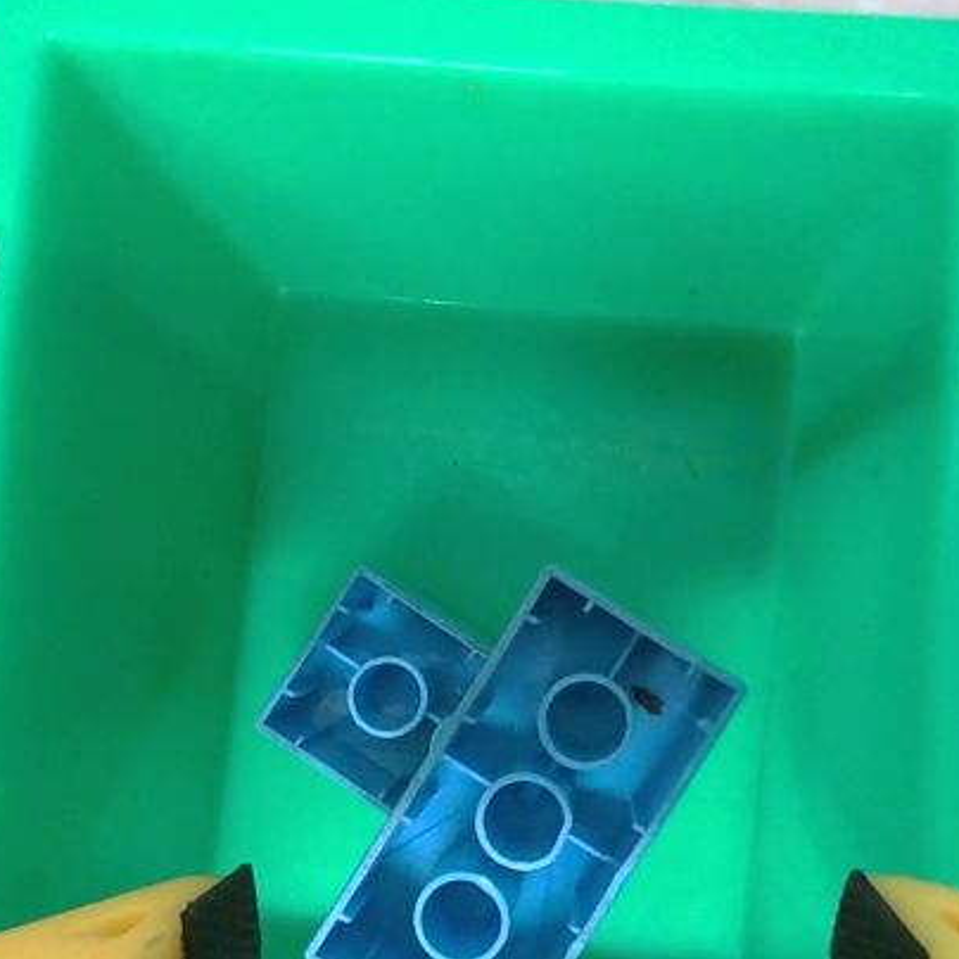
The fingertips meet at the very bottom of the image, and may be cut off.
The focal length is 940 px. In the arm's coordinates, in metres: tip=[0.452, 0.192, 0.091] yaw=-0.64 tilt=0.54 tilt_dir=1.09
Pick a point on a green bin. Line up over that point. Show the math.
Green bin: at (136, 466)
Where the gripper would land: (570, 829)
Offset right in the picture ≈ -0.059 m
Offset up in the picture ≈ 0.053 m
Picture right, in the arm's axes = (cos(yaw), sin(yaw)) = (cos(-0.64), sin(-0.64)) = (0.802, -0.597)
Picture up, in the arm's axes = (-sin(yaw), cos(yaw)) = (0.597, 0.802)
Move = offset right × picture right + offset up × picture up = -0.059 × (0.802, -0.597) + 0.053 × (0.597, 0.802) = (-0.016, 0.078) m
Target = tip + move = (0.452, 0.192) + (-0.016, 0.078) = (0.436, 0.270) m
Length of the move = √((-0.016)² + 0.078²) = 0.080 m
Lined up already (within 0.02 m)? 0.080 ≥ 0.02, so no
